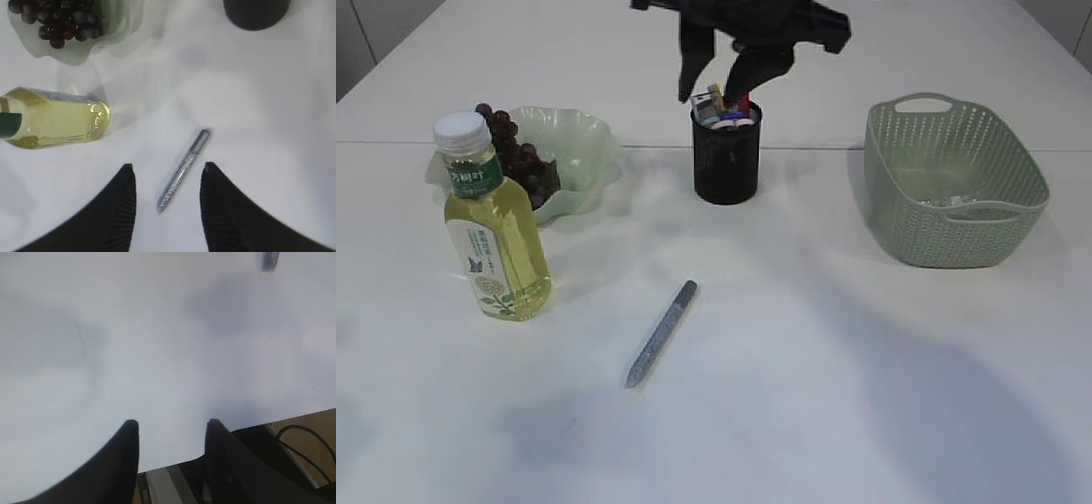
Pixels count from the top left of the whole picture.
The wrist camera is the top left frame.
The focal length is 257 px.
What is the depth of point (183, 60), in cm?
35.2
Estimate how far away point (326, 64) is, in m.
0.30
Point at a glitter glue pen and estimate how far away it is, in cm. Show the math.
Position in the image: (183, 170)
Edge pixels: (157, 211), (207, 129)
Apparent size = √((207 − 157)² + (211 − 129)²) = 96 px
Real size ≈ 12.9 cm
Distance from the camera = focal length × real size / apparent size = 257 × 12.9 / 96 = 34.5 cm
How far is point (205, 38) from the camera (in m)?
0.34
